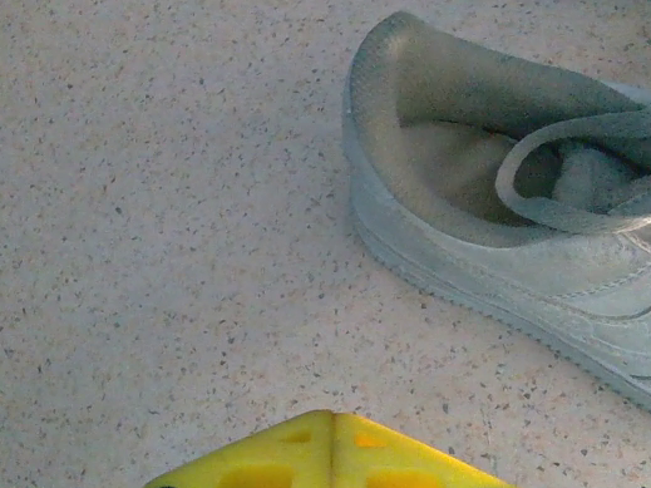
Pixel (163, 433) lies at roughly 249 mm from the camera.
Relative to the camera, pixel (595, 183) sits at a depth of 165 mm.
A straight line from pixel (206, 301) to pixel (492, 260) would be 160 mm long.
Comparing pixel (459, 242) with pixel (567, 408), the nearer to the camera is pixel (459, 242).
